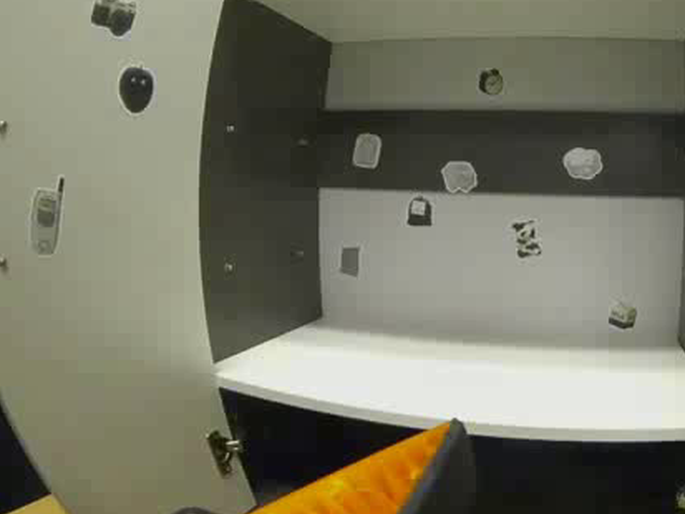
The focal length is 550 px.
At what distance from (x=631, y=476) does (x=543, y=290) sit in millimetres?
313

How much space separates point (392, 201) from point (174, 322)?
0.376 m

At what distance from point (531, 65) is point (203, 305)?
536 mm

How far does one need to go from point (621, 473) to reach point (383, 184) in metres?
0.550

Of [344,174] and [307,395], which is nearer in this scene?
[307,395]

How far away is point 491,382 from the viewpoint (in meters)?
0.523

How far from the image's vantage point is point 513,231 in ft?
2.217

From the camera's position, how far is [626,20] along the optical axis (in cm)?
50.6

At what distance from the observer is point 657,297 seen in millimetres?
605

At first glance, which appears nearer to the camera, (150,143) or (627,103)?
(150,143)

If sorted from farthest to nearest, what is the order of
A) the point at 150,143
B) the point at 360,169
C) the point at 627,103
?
the point at 360,169 > the point at 627,103 > the point at 150,143

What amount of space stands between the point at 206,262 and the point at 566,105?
1.647ft

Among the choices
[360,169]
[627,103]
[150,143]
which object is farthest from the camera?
[360,169]

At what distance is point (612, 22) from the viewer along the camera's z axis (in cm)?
52.0

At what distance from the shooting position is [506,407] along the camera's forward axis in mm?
455

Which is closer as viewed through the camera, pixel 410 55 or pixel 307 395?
pixel 307 395

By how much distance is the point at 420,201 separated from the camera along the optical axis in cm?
72.5

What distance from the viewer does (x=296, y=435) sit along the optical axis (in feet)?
2.315

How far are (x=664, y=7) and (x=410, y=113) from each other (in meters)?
0.380

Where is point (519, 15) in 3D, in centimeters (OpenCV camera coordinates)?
(19.5, -33.1, 55.0)

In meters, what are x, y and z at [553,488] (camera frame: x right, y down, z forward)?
(0.226, 0.342, 0.581)

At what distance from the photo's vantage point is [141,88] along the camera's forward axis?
43.1 cm

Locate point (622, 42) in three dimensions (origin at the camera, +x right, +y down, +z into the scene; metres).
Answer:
(0.357, -0.328, 0.575)
